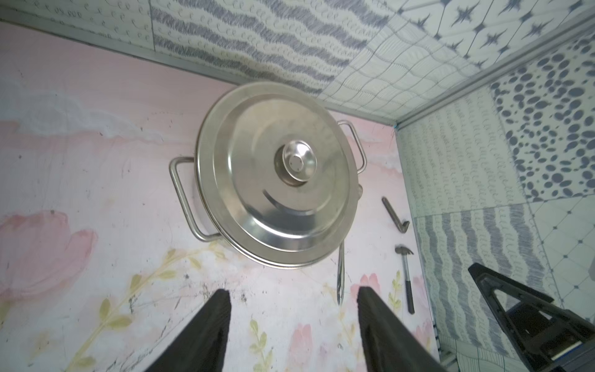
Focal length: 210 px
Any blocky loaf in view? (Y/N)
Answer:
N
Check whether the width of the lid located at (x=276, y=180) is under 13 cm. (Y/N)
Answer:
N
